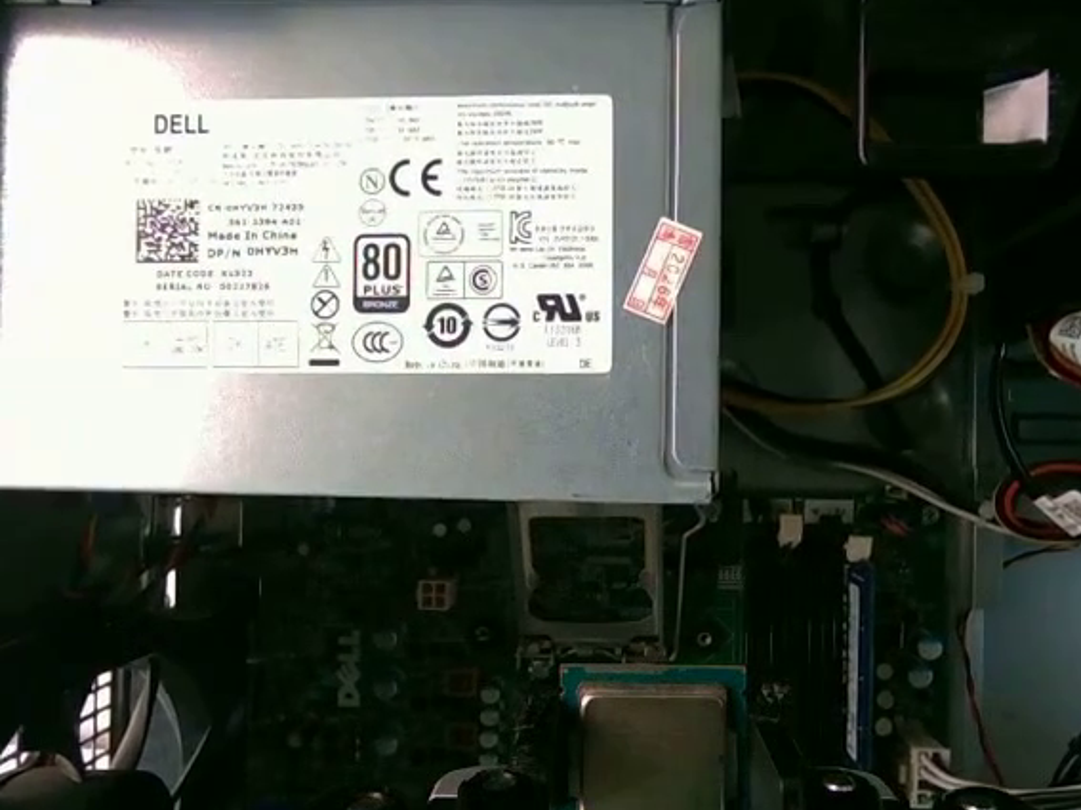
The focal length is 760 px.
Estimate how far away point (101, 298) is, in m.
0.117
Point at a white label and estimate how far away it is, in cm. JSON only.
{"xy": [328, 237], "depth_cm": 11.6}
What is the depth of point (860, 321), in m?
0.264
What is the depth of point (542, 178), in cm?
11.5
